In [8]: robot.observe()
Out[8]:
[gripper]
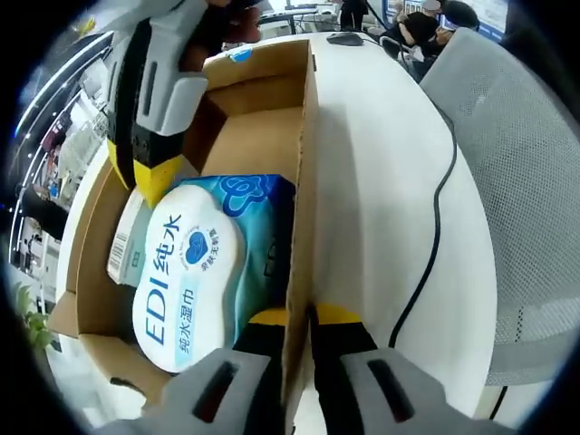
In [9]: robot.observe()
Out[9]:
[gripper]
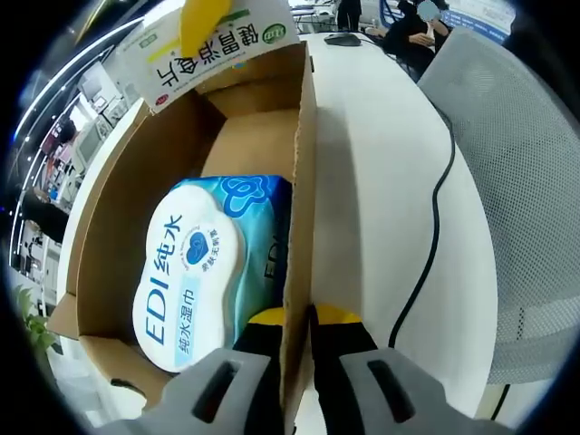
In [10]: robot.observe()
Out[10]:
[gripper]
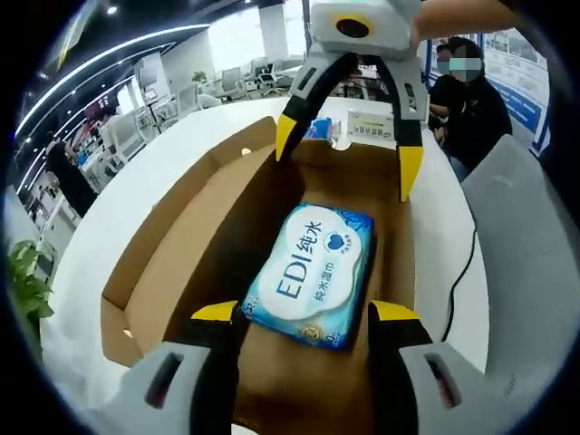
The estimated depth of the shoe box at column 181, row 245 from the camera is 16.6 cm.
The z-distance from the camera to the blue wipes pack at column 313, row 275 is 14.5 cm.
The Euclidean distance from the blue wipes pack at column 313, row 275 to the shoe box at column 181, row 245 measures 13.3 cm.
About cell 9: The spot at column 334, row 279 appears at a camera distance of 12.5 cm.
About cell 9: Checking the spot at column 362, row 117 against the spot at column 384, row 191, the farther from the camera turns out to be the spot at column 362, row 117.
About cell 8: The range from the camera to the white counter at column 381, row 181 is 15.0 cm.
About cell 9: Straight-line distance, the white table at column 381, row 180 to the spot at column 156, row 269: 17.4 cm.
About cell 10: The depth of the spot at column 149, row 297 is 13.1 cm.
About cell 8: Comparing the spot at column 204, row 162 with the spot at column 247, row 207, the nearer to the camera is the spot at column 247, row 207.
